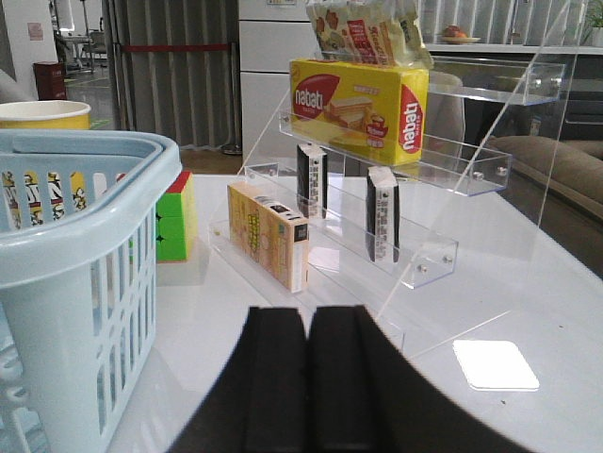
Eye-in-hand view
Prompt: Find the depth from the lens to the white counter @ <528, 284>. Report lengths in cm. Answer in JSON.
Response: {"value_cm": 54.3}

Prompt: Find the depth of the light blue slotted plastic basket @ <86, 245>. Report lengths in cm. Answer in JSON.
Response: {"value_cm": 21.4}

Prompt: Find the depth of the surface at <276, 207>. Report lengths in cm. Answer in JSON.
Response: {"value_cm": 50.9}

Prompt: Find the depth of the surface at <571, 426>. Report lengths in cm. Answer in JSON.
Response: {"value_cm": 34.9}

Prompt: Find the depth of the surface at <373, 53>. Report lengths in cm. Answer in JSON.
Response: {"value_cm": 50.9}

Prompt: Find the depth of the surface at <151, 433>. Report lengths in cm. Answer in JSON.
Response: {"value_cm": 33.5}

